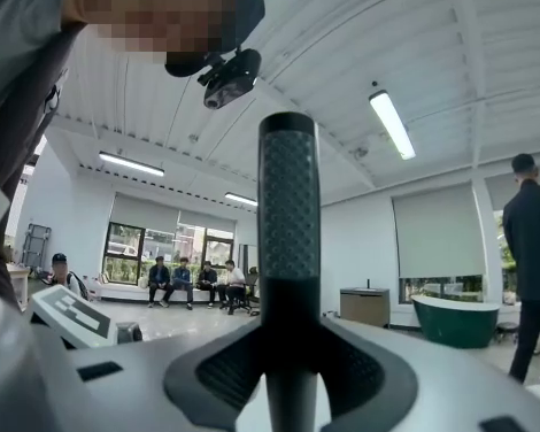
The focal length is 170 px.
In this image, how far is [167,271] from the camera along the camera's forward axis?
388.7 centimetres

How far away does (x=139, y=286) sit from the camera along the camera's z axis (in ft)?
11.199

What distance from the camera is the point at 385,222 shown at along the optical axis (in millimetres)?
2877

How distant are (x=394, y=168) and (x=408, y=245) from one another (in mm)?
1421

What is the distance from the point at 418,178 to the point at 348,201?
1.531m

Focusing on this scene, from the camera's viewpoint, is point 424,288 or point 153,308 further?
point 153,308

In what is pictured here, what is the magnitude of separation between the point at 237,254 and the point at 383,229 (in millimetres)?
3907

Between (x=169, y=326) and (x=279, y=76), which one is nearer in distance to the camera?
(x=279, y=76)

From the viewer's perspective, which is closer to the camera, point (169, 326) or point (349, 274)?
point (169, 326)

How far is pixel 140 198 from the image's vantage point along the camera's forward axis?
3.981 meters

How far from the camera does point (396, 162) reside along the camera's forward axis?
7.916 ft

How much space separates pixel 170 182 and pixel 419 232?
17.354 ft

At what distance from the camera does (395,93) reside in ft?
4.468

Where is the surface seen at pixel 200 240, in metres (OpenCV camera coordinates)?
(-1.961, 0.670, 4.746)

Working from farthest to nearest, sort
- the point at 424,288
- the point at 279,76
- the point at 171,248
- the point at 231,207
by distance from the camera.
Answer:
the point at 231,207 > the point at 171,248 > the point at 424,288 > the point at 279,76

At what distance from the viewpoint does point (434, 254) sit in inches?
82.06

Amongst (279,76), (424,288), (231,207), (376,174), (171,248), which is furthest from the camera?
(231,207)

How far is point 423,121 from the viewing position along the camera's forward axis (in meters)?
1.546

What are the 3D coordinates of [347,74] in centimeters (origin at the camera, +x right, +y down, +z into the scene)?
(69.5, -139.8, 132.9)

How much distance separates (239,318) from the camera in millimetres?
3163

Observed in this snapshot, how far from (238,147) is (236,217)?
9.544ft

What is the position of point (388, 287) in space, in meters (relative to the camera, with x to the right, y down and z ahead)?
(2.126, 1.286, 2.510)

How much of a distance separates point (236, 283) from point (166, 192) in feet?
9.526
